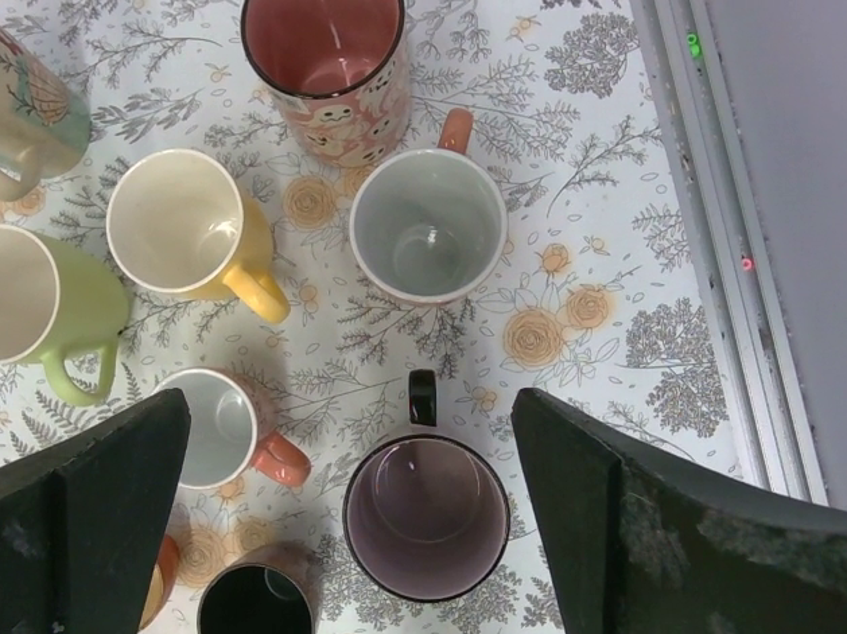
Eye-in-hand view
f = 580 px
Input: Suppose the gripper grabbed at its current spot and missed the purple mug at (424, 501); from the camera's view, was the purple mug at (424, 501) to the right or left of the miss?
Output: right
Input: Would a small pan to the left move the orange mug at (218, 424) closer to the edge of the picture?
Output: no
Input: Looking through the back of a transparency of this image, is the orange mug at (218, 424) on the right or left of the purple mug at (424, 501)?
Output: right
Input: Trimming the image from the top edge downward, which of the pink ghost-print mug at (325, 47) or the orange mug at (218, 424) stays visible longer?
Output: the orange mug
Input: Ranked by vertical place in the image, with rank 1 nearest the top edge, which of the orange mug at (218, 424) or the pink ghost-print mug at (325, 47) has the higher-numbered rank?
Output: the orange mug
